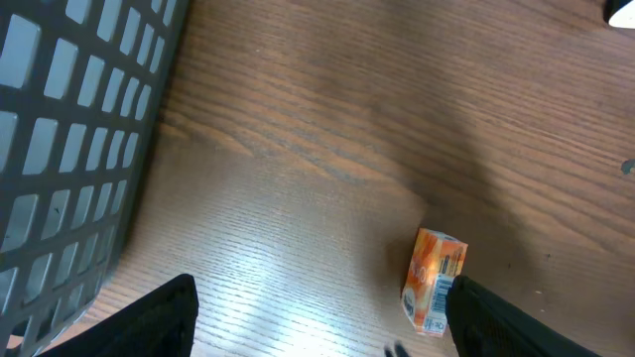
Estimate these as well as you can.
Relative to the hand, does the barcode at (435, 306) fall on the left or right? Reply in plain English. Easy: right.
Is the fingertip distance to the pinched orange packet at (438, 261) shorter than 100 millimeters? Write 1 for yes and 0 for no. 0
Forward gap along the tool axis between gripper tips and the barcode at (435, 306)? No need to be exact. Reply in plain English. Still 106 millimeters.
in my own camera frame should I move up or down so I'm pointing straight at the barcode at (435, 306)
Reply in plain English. The answer is down.
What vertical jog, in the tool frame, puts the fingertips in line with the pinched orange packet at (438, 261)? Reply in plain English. Move the gripper 91 millimeters down.
